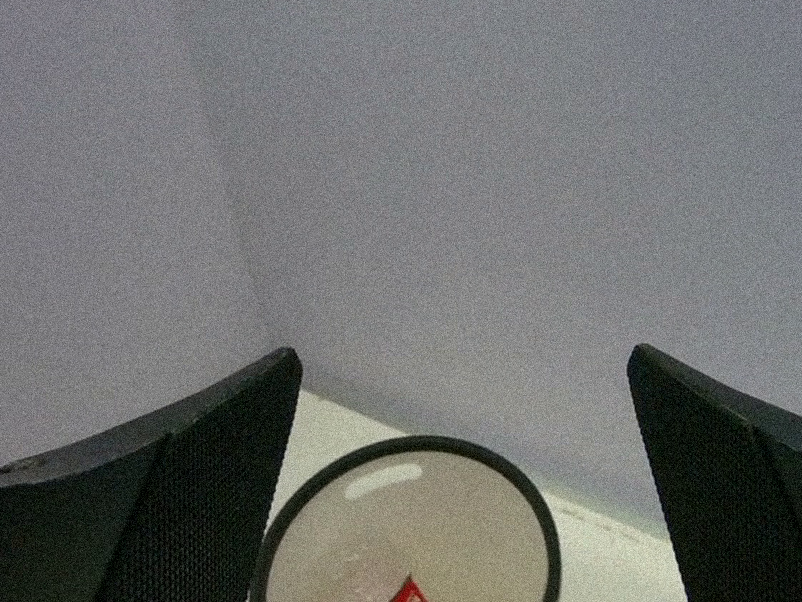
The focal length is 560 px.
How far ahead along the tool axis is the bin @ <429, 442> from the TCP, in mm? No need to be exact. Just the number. 101
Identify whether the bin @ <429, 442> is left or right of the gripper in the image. left
